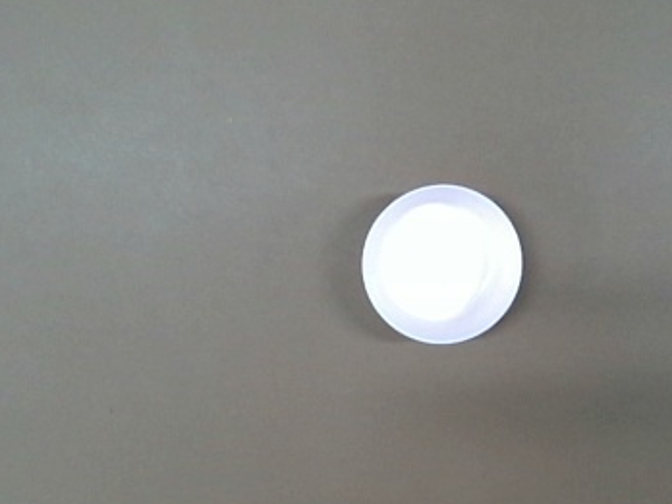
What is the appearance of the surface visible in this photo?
A plain, grey-brown, flat surface

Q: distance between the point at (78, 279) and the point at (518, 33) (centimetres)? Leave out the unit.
39.8

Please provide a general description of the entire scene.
The photo shows a single round, white, bowl-like object on a plain grey-brown surface. The object is very brightly lit, so its interior appears washed out. The rest of the surface is empty, apart from soft shadows and faint reflections.

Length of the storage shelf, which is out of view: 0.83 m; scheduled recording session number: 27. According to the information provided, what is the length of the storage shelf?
0.83 m

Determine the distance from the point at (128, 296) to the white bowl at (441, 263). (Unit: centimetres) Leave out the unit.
25.3

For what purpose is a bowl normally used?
Holding food or liquids

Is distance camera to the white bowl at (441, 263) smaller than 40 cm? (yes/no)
No.

